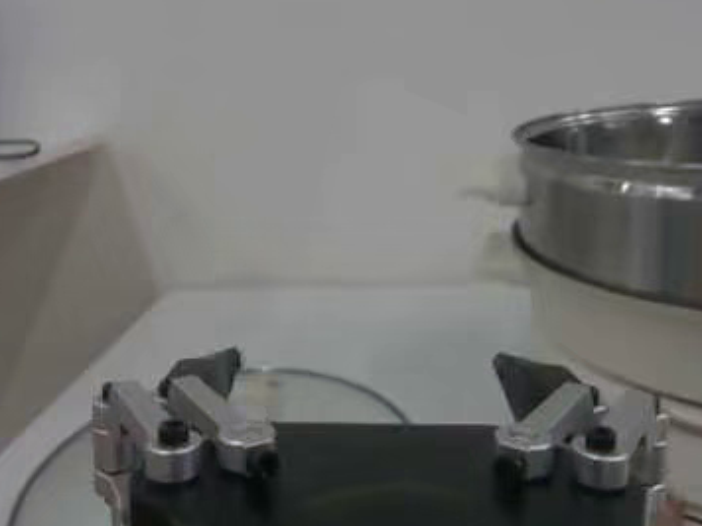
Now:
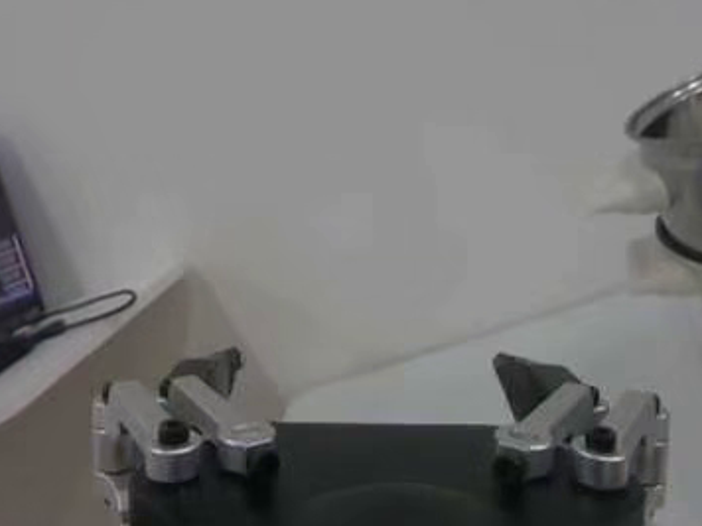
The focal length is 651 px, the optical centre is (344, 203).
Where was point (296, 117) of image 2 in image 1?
[246, 30]
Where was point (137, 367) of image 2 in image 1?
[24, 220]
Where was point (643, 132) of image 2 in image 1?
[530, 139]
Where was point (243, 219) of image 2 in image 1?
[167, 111]
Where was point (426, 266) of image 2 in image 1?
[324, 207]
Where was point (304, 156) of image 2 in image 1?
[243, 70]
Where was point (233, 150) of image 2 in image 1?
[177, 42]
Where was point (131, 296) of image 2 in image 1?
[35, 147]
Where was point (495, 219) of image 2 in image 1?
[399, 183]
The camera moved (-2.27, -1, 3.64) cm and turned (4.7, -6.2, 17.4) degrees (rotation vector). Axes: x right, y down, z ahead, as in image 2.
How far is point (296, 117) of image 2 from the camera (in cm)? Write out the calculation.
Match in image 1: (246, 30)
Lens distortion: small
Corrected for the turn = (246, 30) rotated by (-4.7, 6.2, -17.4) degrees = (279, 113)
Parallax in x = 279 − 296 = -17 px
Pixels from centre = 279 − 344 = -65 px
Depth = (focal length × move right − pixels from centre × move ahead) / parallax = (651 × (-2.27) − (-65) × 3.64) / (-17) = (-1477.77 − (-236.6)) / (-17) = -1241.17 / (-17) = 73.0 cm
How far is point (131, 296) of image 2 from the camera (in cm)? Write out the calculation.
Match in image 1: (35, 147)
Lens distortion: small
Corrected for the turn = (35, 147) rotated by (-4.7, 6.2, -17.4) degrees = (121, 282)
Parallax in y = 282 − 296 = -14 px
Pixels from centre = 282 − 203 = 79 px
Depth = (focal length × move down − pixels from centre × move ahead) / parallax = (651 × (-1) − 79 × 3.64) / (-14) = (-651 − 287.56) / (-14) = -938.56 / (-14) = 67.0 cm
